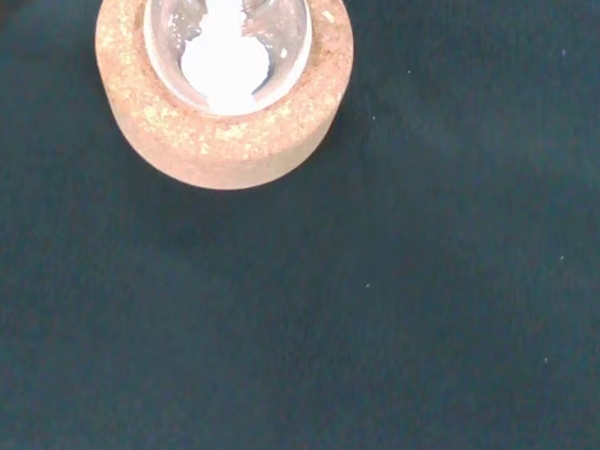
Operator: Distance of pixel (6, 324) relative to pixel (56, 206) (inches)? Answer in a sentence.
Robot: It's about 1.5 inches.
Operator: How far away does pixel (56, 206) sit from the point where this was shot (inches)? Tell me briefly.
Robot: Roughly 9.3 inches from the viewpoint.
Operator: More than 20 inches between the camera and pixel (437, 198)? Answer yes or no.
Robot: no
